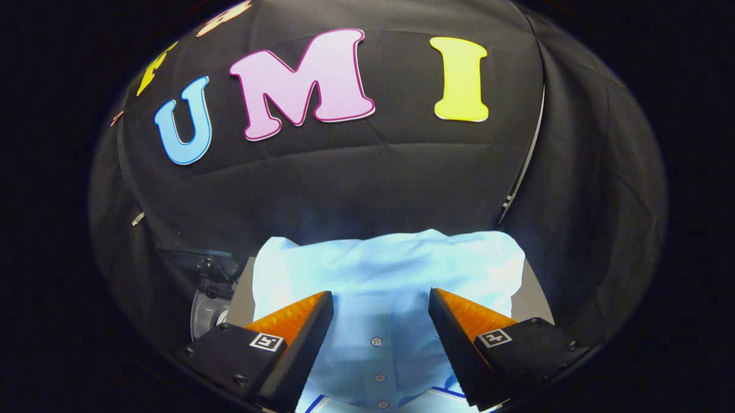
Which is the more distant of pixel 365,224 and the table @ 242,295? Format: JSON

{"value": "pixel 365,224"}

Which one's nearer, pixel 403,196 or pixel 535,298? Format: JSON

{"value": "pixel 535,298"}

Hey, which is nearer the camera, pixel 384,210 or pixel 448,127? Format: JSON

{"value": "pixel 448,127"}

